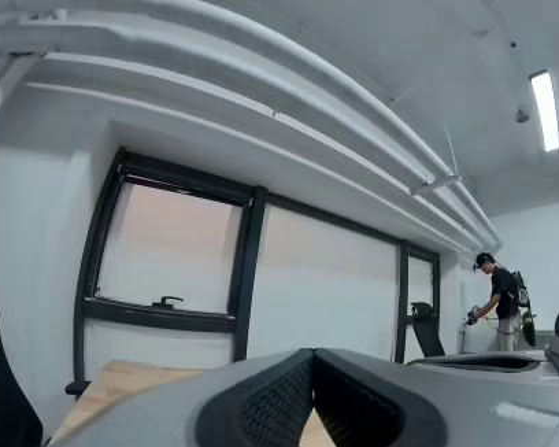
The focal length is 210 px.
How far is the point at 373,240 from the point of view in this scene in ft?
6.38

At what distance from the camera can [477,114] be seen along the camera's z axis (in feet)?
5.64

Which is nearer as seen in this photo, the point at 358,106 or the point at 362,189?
the point at 358,106

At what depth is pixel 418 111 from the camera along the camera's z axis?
2.02m

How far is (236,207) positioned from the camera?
1417 mm

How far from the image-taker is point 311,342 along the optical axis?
54.14 inches

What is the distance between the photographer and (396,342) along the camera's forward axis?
1.76 metres

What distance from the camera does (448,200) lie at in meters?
1.60

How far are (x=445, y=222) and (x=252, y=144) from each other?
7.501 ft

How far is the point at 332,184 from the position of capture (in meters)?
1.42

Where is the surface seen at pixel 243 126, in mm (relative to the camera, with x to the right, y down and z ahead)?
(-223, -575, 1204)

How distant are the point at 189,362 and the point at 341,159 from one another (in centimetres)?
163.7

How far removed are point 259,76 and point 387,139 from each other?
84.9 cm

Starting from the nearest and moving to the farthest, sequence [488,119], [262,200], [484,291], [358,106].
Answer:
[358,106], [262,200], [488,119], [484,291]

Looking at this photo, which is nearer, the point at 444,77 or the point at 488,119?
the point at 444,77

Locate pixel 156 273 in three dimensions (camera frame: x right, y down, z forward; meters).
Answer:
(-0.720, 0.273, 1.120)

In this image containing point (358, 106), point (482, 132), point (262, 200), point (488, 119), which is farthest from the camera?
point (482, 132)

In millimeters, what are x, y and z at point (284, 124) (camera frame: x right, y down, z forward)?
(17, -585, 1180)

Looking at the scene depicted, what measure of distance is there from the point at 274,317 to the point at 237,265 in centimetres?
43.5

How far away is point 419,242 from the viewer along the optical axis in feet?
6.91

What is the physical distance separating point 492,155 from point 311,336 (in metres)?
3.67

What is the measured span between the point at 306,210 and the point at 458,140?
8.351 ft

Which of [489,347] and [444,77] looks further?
[489,347]
